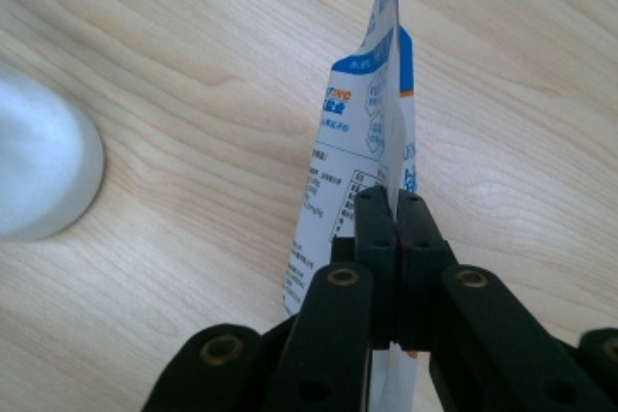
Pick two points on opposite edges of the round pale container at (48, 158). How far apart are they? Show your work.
True span ≈ 6.9 cm
Edges: (48, 88), (48, 236)
Span in pixels = 236 − 88 = 148 px
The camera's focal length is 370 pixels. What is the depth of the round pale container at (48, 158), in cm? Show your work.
Distance from the camera = focal length × true span / span in pixels = 370 × 6.9 / 148 = 17.2 cm
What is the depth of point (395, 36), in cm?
10.3
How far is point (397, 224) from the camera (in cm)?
9.4
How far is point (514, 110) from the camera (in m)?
0.220
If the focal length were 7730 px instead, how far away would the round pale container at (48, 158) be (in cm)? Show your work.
Distance from the camera = focal length × true span / span in pixels = 7730 × 6.9 / 148 = 360.4 cm
